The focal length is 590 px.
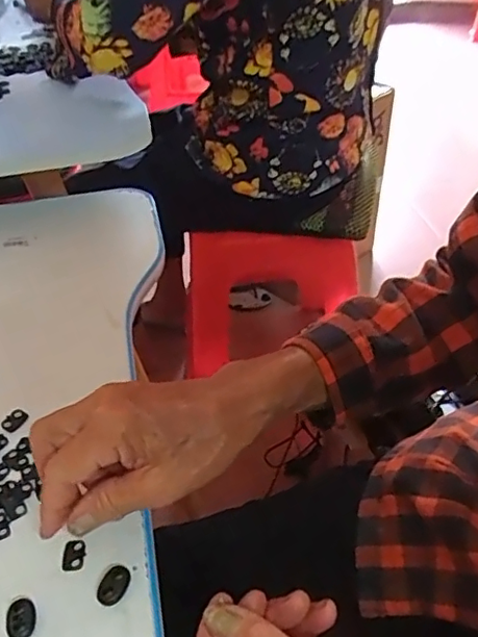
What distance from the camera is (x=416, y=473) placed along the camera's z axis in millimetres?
461

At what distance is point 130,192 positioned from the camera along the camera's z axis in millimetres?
672

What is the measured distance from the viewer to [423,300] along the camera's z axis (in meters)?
0.41

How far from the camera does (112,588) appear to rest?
326mm

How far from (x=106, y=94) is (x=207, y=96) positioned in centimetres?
21.5

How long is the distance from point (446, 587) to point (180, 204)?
609 millimetres

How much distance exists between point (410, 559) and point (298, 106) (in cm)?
57.4

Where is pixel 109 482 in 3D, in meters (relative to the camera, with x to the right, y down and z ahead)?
(-0.073, 0.093, 0.335)

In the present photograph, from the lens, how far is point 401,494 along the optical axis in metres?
0.46

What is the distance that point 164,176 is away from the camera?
86.8cm

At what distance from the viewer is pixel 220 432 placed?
31.9cm

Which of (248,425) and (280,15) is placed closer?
(248,425)

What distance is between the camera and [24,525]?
0.36 metres

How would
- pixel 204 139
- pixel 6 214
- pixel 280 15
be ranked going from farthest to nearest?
1. pixel 204 139
2. pixel 280 15
3. pixel 6 214

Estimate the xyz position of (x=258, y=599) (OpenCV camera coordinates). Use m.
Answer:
(0.010, 0.148, 0.308)

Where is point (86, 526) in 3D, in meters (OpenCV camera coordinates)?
(-0.086, 0.118, 0.335)

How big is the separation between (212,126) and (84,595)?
0.66m

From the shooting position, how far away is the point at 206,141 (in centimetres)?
83.9

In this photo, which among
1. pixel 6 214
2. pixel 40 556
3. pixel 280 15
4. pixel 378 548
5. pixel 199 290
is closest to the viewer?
pixel 40 556

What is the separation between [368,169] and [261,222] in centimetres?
27.8

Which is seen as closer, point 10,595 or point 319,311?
point 10,595

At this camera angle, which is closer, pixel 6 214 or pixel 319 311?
pixel 6 214
